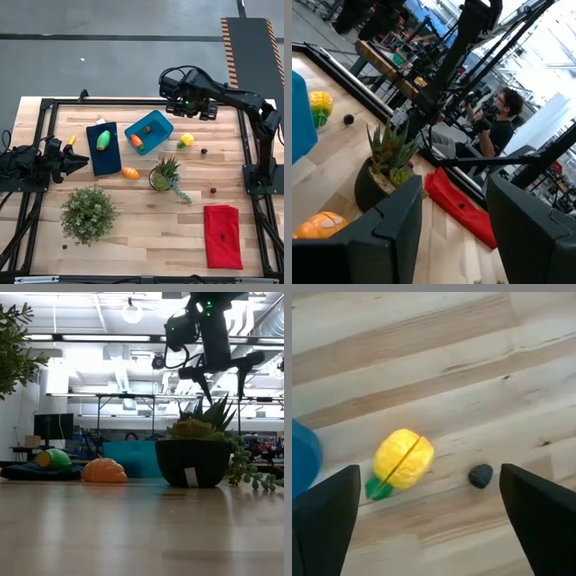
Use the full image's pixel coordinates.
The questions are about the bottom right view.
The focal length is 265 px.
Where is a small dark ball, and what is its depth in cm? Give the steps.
Pixel: (481, 476)
Endpoints: (467, 475), (492, 475)
Apparent size = 492 - 467 = 25 px
True size: about 2.6 cm
Distance = focal length * true size / apparent size = 265 * 2.6 / 25 = 27.6 cm
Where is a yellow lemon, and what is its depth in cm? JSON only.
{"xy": [402, 460], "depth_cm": 22.6}
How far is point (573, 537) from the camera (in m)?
0.07
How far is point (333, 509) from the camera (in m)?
0.08
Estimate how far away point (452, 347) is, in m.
0.26
